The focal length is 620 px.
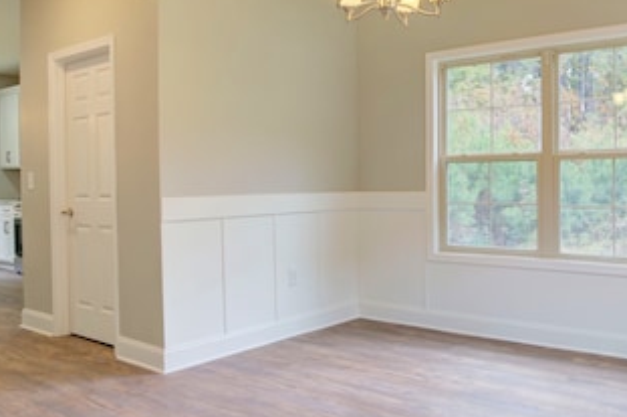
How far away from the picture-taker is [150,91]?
13.4ft

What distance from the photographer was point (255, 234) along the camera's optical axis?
4572mm

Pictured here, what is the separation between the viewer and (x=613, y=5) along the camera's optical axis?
375 cm

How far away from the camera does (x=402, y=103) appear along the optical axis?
195 inches

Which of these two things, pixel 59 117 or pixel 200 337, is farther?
pixel 59 117

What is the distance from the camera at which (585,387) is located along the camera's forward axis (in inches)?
132

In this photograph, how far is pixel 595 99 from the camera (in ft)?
13.0

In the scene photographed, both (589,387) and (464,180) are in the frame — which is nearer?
(589,387)

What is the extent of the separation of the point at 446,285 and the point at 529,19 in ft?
6.79

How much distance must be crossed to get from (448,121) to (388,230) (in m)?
1.03

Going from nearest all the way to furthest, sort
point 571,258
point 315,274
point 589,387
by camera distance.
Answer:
point 589,387, point 571,258, point 315,274

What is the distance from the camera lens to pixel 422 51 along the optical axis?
4.78 m

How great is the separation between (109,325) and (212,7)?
7.73ft

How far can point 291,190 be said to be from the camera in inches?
190

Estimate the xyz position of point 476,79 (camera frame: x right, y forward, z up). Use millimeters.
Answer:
(1248, 4591, 983)

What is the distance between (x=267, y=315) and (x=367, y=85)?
2.04 metres

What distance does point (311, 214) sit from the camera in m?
4.99

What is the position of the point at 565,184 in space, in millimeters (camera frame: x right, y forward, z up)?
(1752, 4122, 168)

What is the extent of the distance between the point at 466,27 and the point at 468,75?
1.18ft

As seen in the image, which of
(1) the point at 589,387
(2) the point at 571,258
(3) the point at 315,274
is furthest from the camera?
(3) the point at 315,274

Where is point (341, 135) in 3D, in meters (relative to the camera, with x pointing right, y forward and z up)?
(0.25, 5.19, 0.61)

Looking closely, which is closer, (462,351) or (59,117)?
(462,351)

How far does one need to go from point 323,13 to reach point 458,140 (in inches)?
58.4
